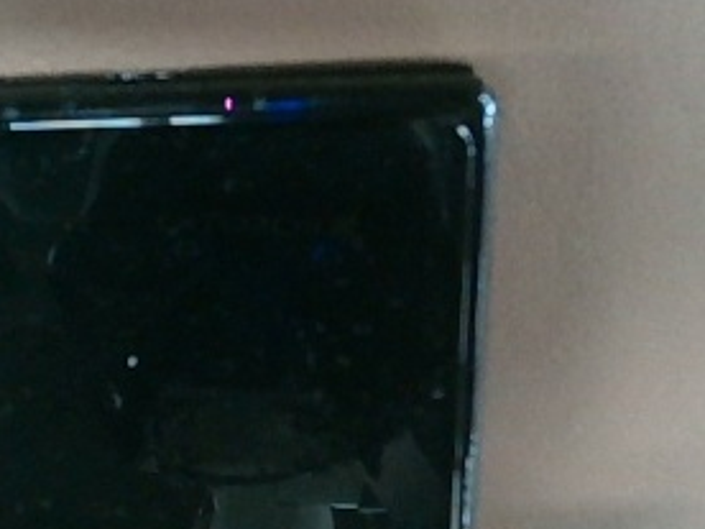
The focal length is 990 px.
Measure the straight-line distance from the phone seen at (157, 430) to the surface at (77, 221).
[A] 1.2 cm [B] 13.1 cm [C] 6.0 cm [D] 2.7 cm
D
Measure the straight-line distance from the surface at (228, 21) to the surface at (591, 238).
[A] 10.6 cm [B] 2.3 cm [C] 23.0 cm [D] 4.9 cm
D
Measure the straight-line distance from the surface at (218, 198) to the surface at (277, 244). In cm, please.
0.8 cm
